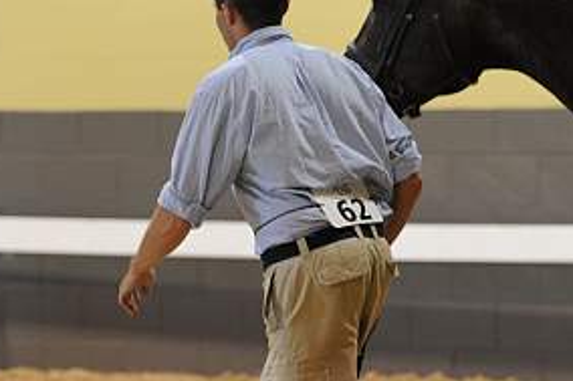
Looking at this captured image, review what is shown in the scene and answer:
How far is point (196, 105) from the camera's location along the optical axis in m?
7.77

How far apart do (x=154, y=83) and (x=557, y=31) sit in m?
9.79

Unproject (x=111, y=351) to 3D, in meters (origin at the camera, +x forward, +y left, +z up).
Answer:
(19.24, 0.98, -0.90)

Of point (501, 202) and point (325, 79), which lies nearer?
point (325, 79)

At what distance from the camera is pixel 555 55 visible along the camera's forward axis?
9.28 meters

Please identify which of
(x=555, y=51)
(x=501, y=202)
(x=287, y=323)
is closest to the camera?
(x=287, y=323)

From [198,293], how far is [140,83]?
120 centimetres

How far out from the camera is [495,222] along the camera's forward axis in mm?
17998

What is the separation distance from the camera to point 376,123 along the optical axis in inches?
322

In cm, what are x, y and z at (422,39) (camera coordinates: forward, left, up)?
(955, -38, 42)

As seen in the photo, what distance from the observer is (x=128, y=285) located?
7748 mm

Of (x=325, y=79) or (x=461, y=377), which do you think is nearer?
(x=325, y=79)

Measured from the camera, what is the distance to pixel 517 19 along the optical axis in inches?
368

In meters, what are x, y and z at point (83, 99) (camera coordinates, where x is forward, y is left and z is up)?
(19.16, 1.13, 0.51)

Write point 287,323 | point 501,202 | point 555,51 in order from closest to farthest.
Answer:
point 287,323 → point 555,51 → point 501,202

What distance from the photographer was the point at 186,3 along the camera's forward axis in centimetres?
1881

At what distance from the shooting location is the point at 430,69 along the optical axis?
377 inches

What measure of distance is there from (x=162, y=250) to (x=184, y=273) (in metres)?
11.3

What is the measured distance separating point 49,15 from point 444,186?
8.42 ft

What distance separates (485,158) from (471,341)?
976 millimetres

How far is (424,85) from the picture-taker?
9609 millimetres

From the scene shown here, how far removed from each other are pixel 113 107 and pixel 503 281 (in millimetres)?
2560
